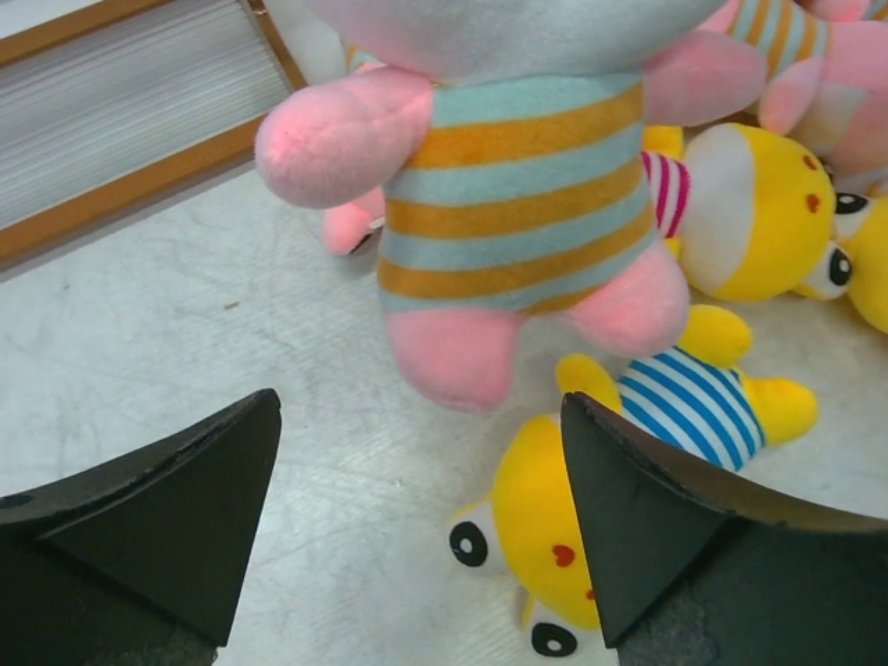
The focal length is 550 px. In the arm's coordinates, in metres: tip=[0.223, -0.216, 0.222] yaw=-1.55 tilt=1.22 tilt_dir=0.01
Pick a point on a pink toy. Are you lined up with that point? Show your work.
Pink toy: pixel (824, 97)
Spot straight below the gripper: (434, 473)
Offset right in the image ≈ 0.240 m
Offset up in the image ≈ 0.218 m
Image right, in the arm's axes = (cos(yaw), sin(yaw)) = (cos(-1.55), sin(-1.55)) = (0.021, -1.000)
Image up, in the arm's axes = (-sin(yaw), cos(yaw)) = (1.000, 0.021)
Move = offset right × image right + offset up × image up = 0.240 × (0.021, -1.000) + 0.218 × (1.000, 0.021) = (0.223, -0.235) m
New position = tip + move = (0.223, -0.216) + (0.223, -0.235) = (0.446, -0.451) m
Distance to move = √(0.223² + (-0.235)²) = 0.324 m
Lined up (within 0.02 m)? 0.324 ≥ 0.02, so no
